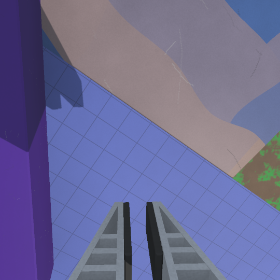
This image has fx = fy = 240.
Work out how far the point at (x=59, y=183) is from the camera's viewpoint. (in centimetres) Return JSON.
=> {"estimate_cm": 16.0}
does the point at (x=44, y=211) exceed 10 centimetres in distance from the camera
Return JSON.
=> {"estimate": true}
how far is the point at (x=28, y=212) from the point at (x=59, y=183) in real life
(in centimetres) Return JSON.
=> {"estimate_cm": 4.6}
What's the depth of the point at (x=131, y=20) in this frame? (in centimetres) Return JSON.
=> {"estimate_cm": 14.7}
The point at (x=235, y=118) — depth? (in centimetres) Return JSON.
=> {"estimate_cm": 17.3}
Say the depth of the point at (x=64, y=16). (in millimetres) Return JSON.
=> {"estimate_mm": 140}
